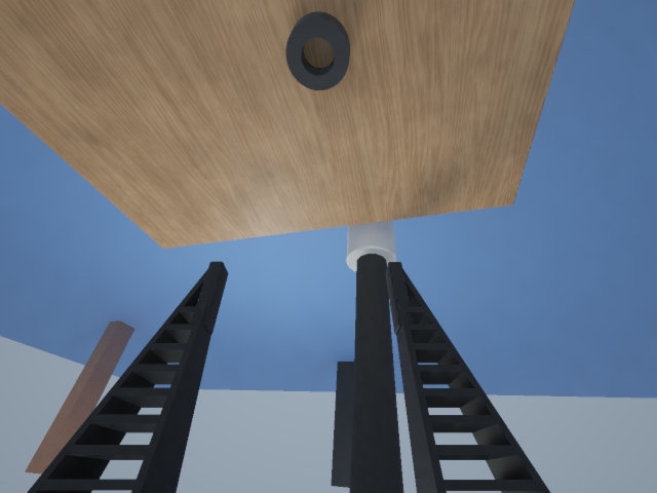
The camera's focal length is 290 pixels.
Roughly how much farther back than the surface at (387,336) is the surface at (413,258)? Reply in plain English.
It's 1.21 m farther away.
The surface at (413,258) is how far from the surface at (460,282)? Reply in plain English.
Approximately 0.40 m.
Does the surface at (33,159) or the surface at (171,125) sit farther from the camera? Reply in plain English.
The surface at (33,159) is deeper.
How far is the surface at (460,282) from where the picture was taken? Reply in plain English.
Around 1.78 m.
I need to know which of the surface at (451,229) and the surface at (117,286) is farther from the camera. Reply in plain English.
The more distant is the surface at (117,286).
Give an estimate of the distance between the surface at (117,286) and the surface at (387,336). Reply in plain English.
Around 2.39 m, point to point.
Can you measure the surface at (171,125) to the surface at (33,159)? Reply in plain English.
approx 1.43 m
